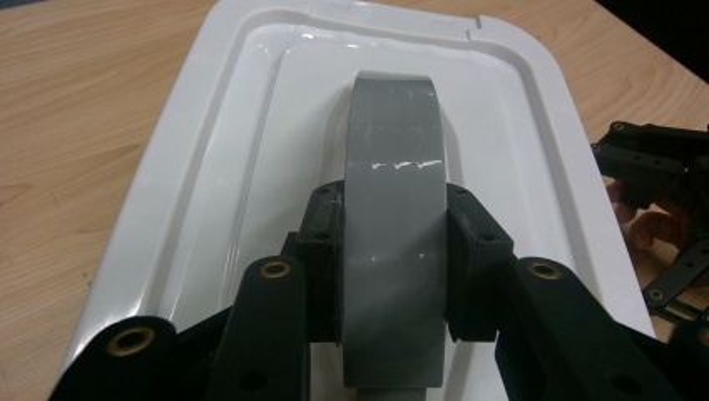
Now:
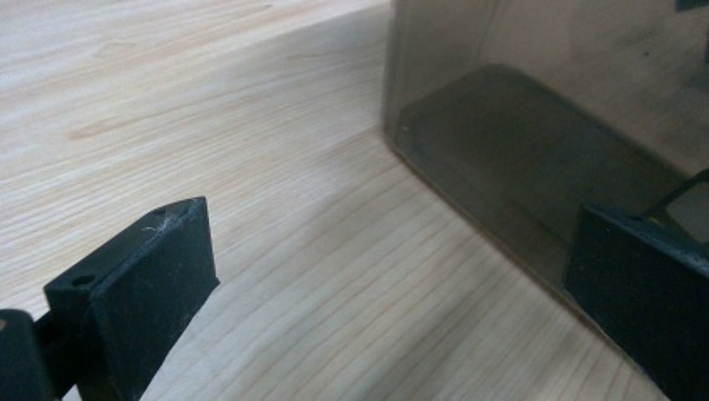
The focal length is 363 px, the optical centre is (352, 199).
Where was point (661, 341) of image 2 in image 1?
on the gripper
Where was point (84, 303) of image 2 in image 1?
on the gripper
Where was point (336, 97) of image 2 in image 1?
hidden
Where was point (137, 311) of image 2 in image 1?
on the gripper
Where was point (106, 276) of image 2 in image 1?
on the gripper
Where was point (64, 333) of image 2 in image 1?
on the gripper
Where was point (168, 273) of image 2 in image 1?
on the gripper
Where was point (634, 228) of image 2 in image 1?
on the gripper
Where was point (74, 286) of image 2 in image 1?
on the gripper
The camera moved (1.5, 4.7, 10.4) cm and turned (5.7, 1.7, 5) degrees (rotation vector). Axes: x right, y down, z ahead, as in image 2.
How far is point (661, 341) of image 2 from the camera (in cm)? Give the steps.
Same point in image 1: it moves with the camera, so can't triangulate
Depth ≈ 6.8 cm
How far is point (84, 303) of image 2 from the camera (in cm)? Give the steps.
Same point in image 1: it moves with the camera, so can't triangulate
Depth ≈ 5.4 cm
